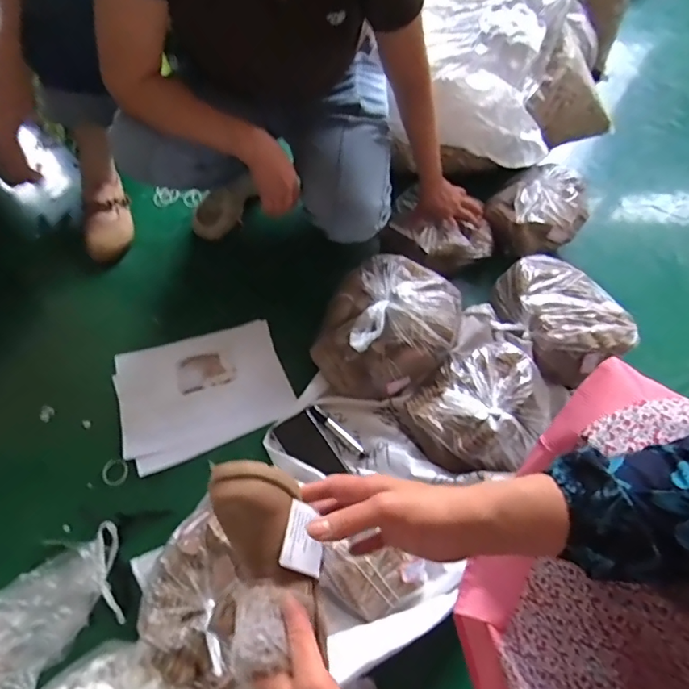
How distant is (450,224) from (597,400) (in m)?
0.613

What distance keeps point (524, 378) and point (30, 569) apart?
0.860 metres

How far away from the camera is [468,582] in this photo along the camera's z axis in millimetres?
538

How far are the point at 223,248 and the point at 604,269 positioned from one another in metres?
0.926

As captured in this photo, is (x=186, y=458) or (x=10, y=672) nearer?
(x=10, y=672)

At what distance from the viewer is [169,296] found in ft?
3.725

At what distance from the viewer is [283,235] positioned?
111.5 cm

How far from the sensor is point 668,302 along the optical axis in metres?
1.176

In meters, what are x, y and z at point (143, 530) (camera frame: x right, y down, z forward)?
(-0.333, 0.307, 0.808)

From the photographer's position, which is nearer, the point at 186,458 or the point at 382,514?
the point at 382,514

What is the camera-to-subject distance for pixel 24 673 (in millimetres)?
675

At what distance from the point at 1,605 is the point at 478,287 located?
3.497 ft

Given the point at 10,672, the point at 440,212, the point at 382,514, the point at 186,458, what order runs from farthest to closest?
the point at 440,212 > the point at 186,458 > the point at 10,672 > the point at 382,514

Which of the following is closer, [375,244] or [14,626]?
[14,626]

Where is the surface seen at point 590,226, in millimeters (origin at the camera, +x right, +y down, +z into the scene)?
(575, -276, 1143)

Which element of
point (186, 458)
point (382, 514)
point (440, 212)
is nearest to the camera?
point (382, 514)

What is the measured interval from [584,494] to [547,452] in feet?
0.381

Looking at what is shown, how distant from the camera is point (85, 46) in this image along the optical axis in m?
0.760

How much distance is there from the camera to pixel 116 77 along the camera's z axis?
0.685m

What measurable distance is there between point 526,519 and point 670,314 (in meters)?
1.047

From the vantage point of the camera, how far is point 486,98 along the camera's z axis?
936 mm

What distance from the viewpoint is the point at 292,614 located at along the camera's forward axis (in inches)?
14.74

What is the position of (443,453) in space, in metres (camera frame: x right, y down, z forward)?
(0.171, 0.189, 0.845)
